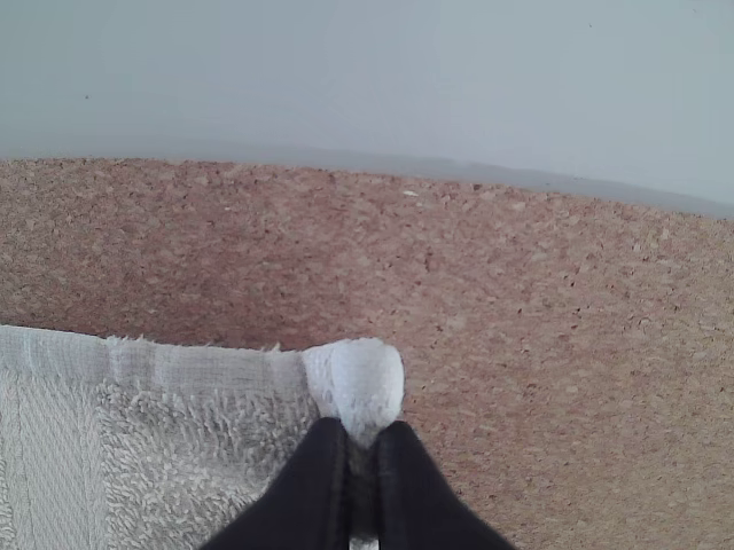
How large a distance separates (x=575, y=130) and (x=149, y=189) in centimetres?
7.8

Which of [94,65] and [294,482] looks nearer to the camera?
[294,482]

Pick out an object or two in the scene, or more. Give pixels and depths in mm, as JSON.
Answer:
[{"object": "towel", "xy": [185, 425], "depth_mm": 106}]

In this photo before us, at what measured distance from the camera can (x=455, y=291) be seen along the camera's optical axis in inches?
4.11

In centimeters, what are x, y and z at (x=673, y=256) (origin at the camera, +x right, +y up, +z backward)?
(5.3, 0.6, -10.2)

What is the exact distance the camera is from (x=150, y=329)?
10.8 cm

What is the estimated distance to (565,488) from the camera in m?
0.104

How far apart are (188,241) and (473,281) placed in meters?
0.050

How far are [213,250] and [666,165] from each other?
84 millimetres

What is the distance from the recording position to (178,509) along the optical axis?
0.107 meters

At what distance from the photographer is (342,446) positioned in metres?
0.084

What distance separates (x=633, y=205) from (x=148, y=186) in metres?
0.087

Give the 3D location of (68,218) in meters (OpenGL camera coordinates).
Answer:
(-0.060, 0.014, -0.109)

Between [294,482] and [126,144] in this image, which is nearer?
[294,482]

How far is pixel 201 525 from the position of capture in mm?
107

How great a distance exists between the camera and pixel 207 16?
110 mm

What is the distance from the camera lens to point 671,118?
0.343ft

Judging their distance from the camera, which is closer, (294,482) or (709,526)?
(294,482)
